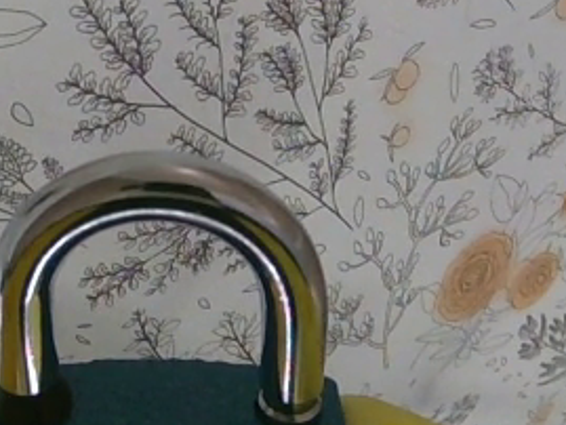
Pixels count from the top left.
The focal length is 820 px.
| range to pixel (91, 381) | 9 cm |
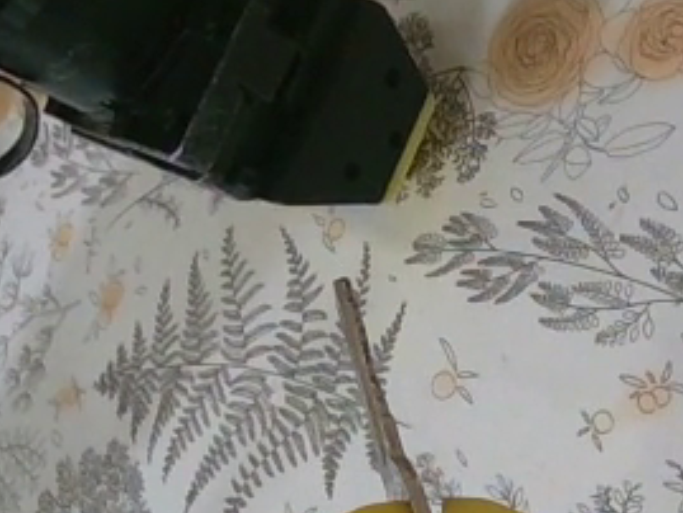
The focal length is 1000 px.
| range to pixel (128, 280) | 41 cm |
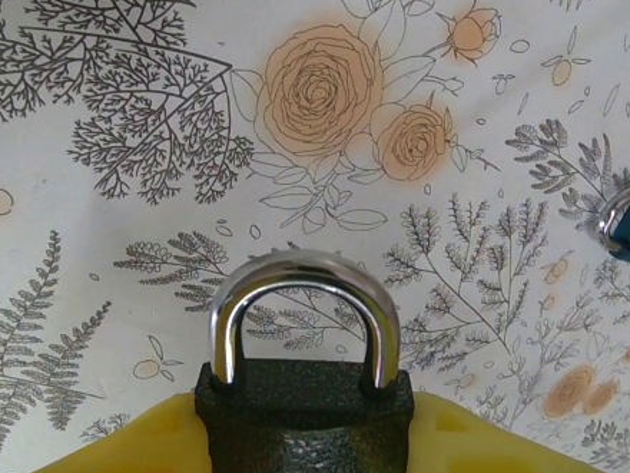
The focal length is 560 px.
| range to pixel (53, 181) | 14 cm |
